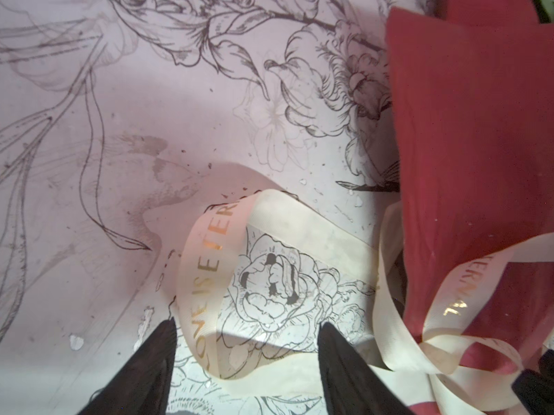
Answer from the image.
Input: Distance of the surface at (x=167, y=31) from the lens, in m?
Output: 0.106 meters.
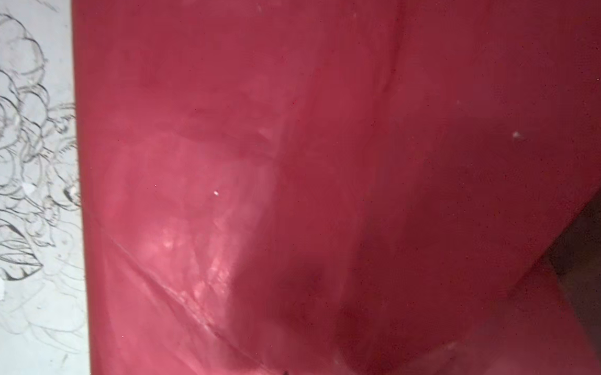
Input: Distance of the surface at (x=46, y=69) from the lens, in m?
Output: 0.149 meters.
